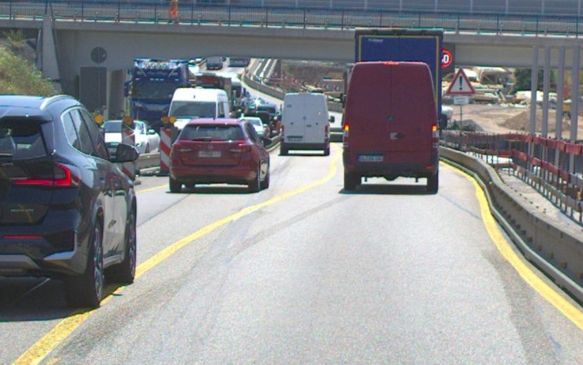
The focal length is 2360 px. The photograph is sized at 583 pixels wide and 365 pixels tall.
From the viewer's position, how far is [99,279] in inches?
672

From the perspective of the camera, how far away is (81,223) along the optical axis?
16742mm

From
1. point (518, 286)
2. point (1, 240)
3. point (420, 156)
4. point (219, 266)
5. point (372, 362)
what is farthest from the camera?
point (420, 156)

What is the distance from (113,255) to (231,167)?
27.6 m

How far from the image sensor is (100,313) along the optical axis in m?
17.3

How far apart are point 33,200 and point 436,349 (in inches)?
128

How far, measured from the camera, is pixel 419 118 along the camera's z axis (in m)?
47.0

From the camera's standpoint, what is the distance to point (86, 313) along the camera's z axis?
1749 centimetres

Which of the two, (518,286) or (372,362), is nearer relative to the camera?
(372,362)

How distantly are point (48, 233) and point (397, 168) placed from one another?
1207 inches

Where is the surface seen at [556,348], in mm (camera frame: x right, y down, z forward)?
(1724, 1076, 15336)

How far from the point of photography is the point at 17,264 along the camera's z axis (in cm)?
1653

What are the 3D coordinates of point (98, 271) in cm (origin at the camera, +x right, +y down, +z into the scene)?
(-139, 64, 1708)

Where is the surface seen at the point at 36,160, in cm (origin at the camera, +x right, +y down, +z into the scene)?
(-180, -15, 1662)

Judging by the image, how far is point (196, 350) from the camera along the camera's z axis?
14956mm

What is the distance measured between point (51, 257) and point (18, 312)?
80 cm

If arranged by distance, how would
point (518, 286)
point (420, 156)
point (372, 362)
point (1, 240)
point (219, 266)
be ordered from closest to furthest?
point (372, 362)
point (1, 240)
point (518, 286)
point (219, 266)
point (420, 156)

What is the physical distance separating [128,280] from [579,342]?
5216 millimetres

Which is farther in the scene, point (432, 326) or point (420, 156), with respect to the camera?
point (420, 156)

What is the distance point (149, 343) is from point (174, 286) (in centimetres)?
464

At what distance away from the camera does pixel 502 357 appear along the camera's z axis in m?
14.8

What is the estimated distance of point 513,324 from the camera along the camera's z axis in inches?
673

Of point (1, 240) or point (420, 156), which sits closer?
point (1, 240)
